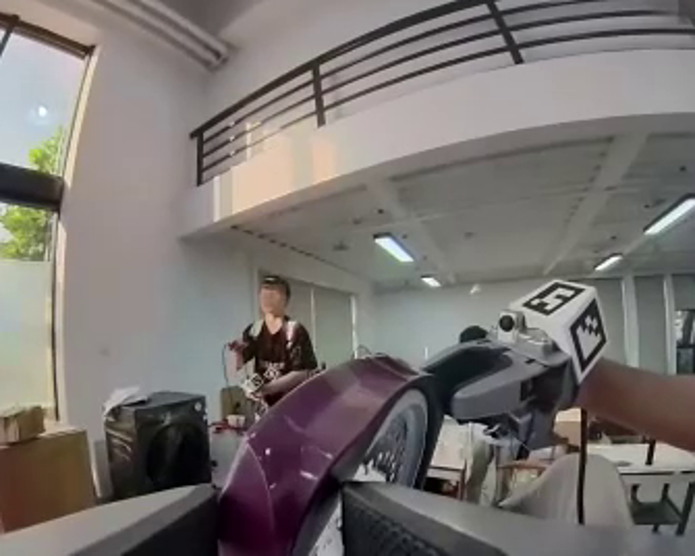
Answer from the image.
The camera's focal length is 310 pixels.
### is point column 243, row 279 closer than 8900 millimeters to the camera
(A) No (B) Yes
(B) Yes

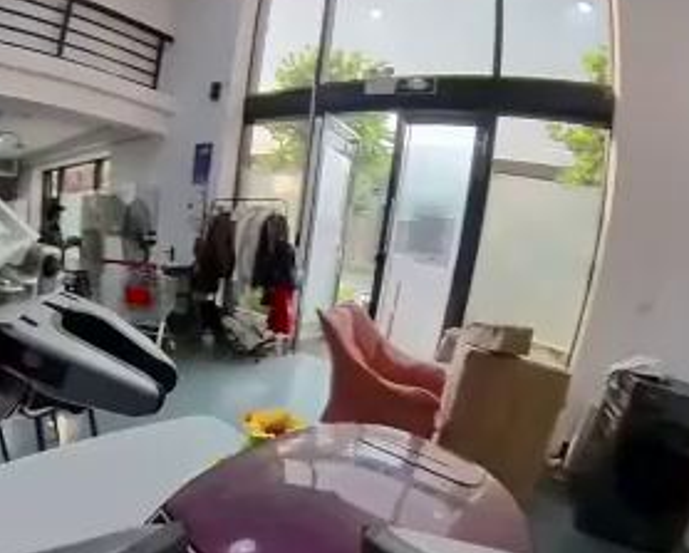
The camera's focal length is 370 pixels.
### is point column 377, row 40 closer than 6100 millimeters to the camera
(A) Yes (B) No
(A) Yes

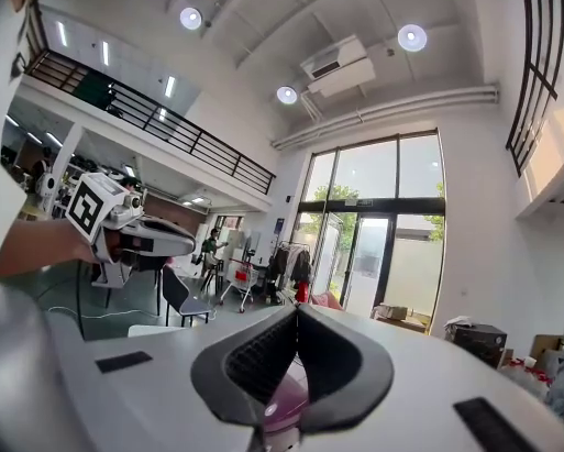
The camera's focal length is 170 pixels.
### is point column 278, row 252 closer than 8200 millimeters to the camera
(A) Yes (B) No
(A) Yes

